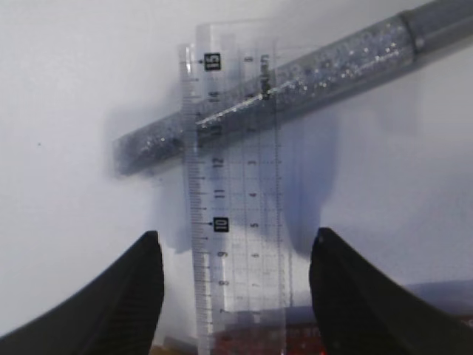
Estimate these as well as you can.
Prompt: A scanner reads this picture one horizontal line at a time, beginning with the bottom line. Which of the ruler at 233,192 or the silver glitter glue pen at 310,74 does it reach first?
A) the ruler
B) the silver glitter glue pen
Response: A)

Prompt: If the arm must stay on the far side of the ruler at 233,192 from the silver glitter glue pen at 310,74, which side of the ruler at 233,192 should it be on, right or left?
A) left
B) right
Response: A)

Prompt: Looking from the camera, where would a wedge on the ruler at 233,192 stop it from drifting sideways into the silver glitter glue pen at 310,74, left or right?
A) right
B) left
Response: A)

